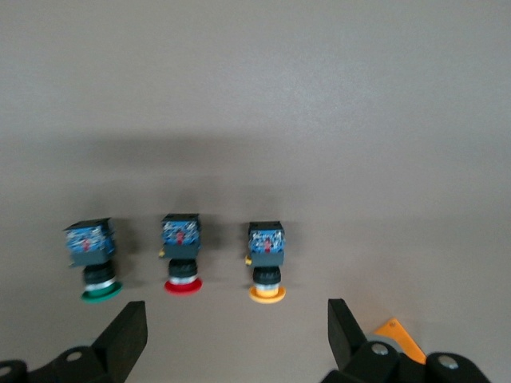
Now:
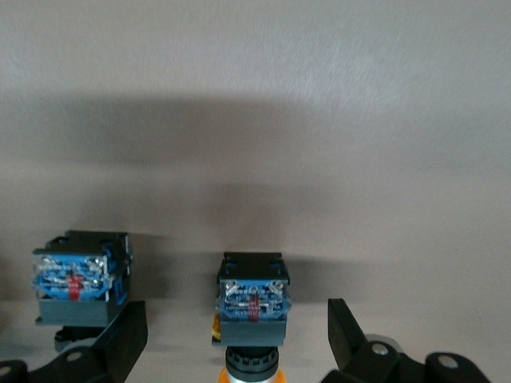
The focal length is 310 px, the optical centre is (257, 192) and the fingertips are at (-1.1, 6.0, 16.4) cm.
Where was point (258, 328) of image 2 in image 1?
[269, 255]
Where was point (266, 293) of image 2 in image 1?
[273, 237]
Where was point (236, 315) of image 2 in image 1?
[258, 249]
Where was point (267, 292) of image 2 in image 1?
[273, 236]
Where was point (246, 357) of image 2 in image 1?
[264, 272]
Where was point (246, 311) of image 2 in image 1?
[263, 247]
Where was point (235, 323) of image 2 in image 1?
[258, 253]
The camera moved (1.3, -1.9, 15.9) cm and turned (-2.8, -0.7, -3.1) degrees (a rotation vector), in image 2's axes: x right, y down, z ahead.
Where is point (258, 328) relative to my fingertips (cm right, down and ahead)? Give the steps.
In image 1: (269, 255)
Lens distortion: small
Corrected for the turn = (269, 255) rotated by (2.8, 0.7, 3.1) degrees = (270, 240)
Disparity in y = 240 - 328 = -88 px
Pixels from centre = 240 - 192 = 48 px
Depth = (focal length * move down - pixels from centre * move ahead) / disparity = (310 * (-1.9) - 48 * 15.9) / (-88) = (-589 - 763.2) / (-88) = -1352.2 / (-88) = 15.4 cm
Right of the camera = (x - centre x) * depth / focal length = (258 - 257) * 15.4 / 310 = 0.0 cm
Down from the camera = (y - centre y) * depth / focal length = (328 - 192) * 15.4 / 310 = 6.8 cm
From the fingertips = (right, down, depth) - fingertips = (0.0, 6.8, 15.4) - (-1.1, 6.0, 16.4) = (1.1, 0.8, -1.0) cm
Is that point where the fingertips would close? yes
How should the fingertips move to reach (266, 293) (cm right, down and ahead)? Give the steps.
In image 1: (273, 237)
Lens distortion: small
Corrected for the turn = (273, 237) rotated by (2.8, 0.7, 3.1) degrees = (275, 223)
Disparity in y = 223 - 293 = -70 px
Pixels from centre = 223 - 192 = 31 px
Depth = (focal length * move down - pixels from centre * move ahead) / disparity = (310 * (-1.9) - 31 * 15.9) / (-70) = (-589 - 492.9) / (-70) = -1081.9 / (-70) = 15.5 cm
Right of the camera = (x - centre x) * depth / focal length = (266 - 257) * 15.5 / 310 = 0.5 cm
Down from the camera = (y - centre y) * depth / focal length = (293 - 192) * 15.5 / 310 = 5.0 cm
From the fingertips = (right, down, depth) - fingertips = (0.5, 5.0, 15.5) - (-1.1, 6.0, 16.4) = (1.6, -1.0, -0.9) cm
Is that point where the fingertips would close? maybe
